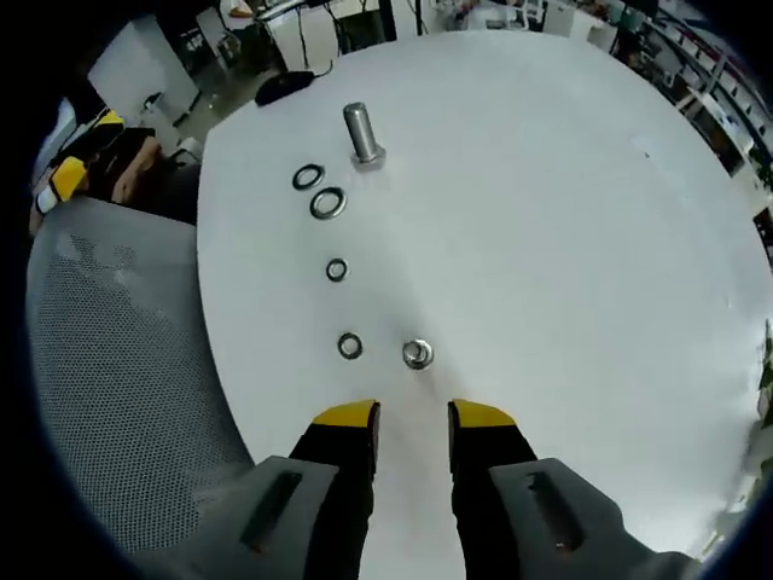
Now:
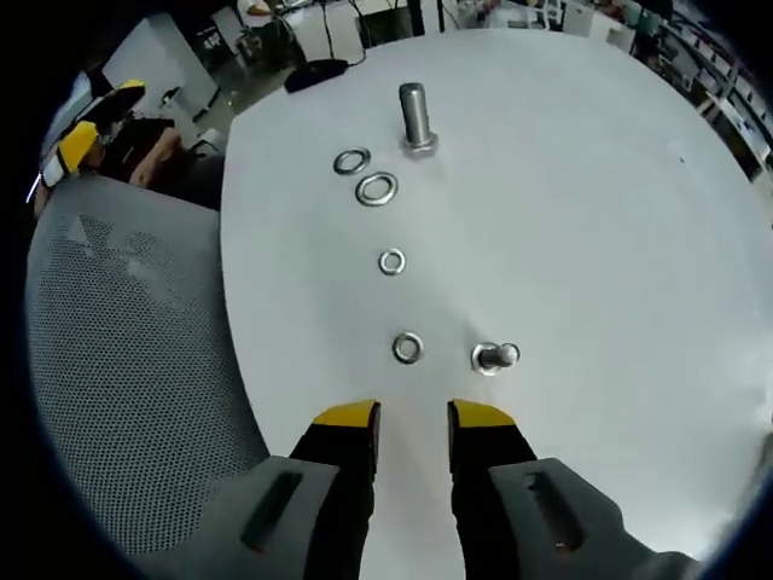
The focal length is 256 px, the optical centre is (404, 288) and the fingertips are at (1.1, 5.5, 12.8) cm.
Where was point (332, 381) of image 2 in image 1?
[293, 376]
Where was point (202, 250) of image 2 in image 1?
[181, 264]
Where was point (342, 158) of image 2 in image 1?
[300, 174]
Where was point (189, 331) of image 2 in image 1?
[170, 339]
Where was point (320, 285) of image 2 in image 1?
[280, 291]
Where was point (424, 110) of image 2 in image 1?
[368, 127]
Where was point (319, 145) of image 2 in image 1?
[281, 160]
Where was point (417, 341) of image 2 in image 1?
[359, 339]
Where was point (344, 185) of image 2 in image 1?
[301, 199]
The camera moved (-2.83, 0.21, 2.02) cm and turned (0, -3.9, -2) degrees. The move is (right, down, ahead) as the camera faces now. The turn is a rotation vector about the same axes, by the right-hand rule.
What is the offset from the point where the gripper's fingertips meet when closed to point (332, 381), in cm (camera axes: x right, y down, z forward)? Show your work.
Match in image 1: (293, 376)
Lens distortion: too large to triangulate
Depth by eye ≈ 15.8 cm
Right of the camera ≈ -4.8 cm
Down from the camera ≈ 6.2 cm
From the fingertips = (right, down, depth) - fingertips = (-4.8, 6.2, 15.8) - (1.1, 5.5, 12.8) = (-5.9, 0.7, 3.0) cm
Is that point where the fingertips would close? no
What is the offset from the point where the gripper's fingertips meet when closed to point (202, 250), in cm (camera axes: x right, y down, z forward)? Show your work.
Match in image 1: (181, 264)
Lens distortion: too large to triangulate
Depth by eye ≈ 20.8 cm
Right of the camera ≈ -21.7 cm
Down from the camera ≈ -4.0 cm
From the fingertips = (right, down, depth) - fingertips = (-21.7, -4.0, 20.8) - (1.1, 5.5, 12.8) = (-22.8, -9.5, 8.0) cm
Is that point where the fingertips would close? no
